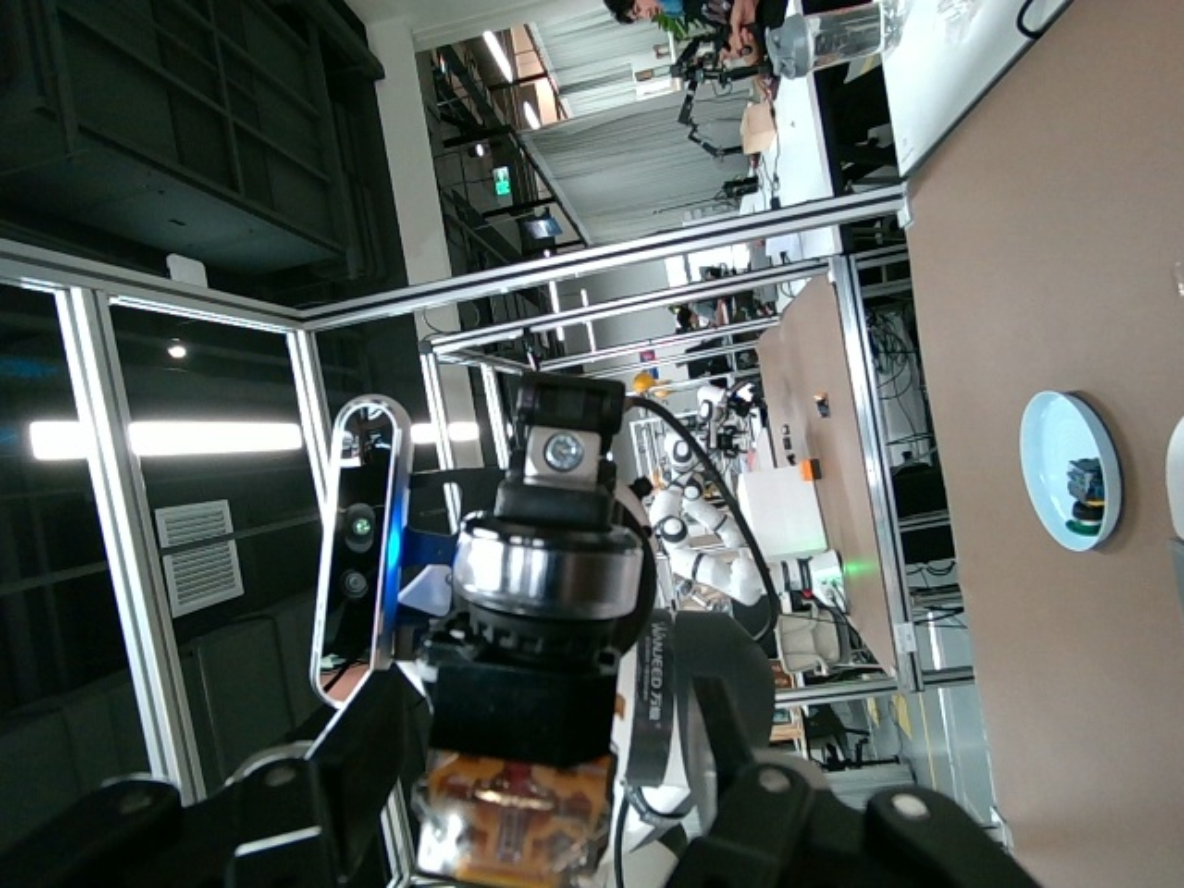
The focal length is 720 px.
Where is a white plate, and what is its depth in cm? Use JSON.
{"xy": [1062, 433], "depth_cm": 82.0}
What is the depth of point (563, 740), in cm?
15.3
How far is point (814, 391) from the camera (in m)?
2.538
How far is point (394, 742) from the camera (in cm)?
15.3
